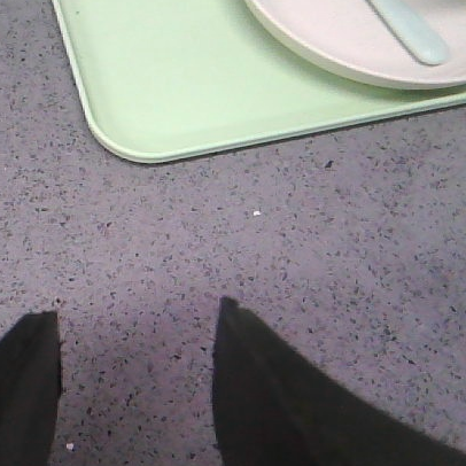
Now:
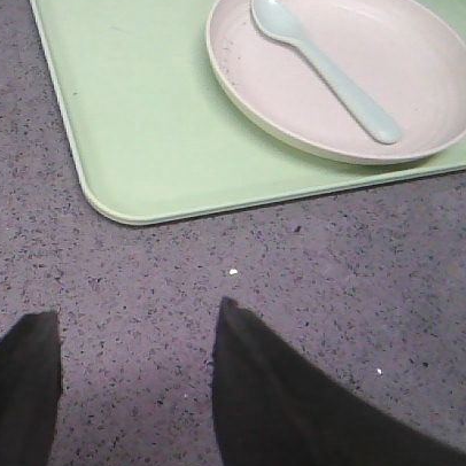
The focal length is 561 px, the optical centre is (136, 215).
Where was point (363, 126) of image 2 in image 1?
[405, 45]
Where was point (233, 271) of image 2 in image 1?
[257, 213]
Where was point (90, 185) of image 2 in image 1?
[96, 119]
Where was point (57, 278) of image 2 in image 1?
[63, 223]
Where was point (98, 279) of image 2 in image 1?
[107, 224]
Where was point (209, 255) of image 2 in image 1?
[230, 195]
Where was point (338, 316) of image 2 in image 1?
[372, 260]
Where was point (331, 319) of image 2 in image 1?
[364, 264]
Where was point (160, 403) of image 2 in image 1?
[176, 358]
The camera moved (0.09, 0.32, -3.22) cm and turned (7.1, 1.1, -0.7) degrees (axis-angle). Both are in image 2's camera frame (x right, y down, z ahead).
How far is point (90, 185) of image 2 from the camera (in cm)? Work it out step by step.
Match in image 1: (96, 119)
Lens distortion: small
With the camera's turn undone = (96, 119) rotated by (-7.1, -1.1, 0.7) degrees = (86, 189)
Disparity in x = 86 - 90 = -4 px, too small to triangulate
Depth by eye ~ 34.3 cm
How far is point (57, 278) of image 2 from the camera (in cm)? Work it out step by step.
Match in image 1: (63, 223)
Lens distortion: small
With the camera's turn undone = (63, 223) rotated by (-7.1, -1.1, 0.7) degrees = (51, 292)
Disparity in y = 292 - 278 = 14 px
Pixels from centre = 292 - 215 = 77 px
Depth = (focal length * move down - pixels from centre * move ahead) / disparity = (561 * 0.32 - 77 * (-3.22)) / 14 = (179.52 - (-247.94)) / 14 = 427.46 / 14 = 30.5 cm
